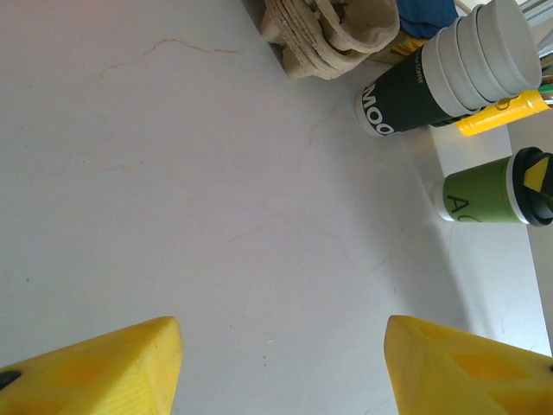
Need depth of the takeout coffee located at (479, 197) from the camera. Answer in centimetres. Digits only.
39.9
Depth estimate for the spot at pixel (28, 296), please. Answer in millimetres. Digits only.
188
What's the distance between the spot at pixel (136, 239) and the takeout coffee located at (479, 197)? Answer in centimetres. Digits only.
37.7
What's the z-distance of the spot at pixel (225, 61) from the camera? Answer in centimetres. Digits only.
29.9
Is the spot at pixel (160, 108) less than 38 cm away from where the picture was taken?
yes
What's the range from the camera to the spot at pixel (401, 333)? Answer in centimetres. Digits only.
8.2
